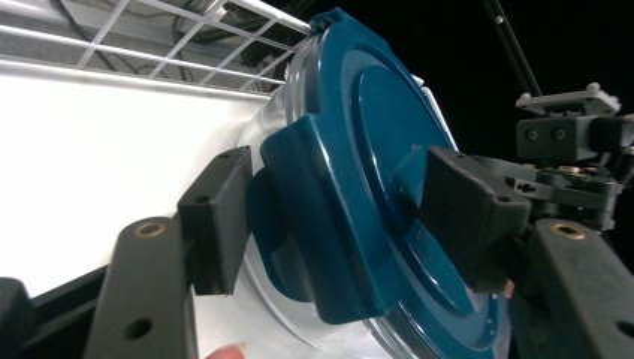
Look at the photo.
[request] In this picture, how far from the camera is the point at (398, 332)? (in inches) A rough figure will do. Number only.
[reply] 3
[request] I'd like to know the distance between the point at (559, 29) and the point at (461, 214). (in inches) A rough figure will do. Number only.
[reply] 46
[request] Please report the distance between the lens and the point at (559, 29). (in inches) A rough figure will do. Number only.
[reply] 36
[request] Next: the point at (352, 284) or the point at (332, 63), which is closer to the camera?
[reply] point at (352, 284)
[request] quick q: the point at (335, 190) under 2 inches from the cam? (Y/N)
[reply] N
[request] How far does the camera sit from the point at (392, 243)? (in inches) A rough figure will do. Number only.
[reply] 3
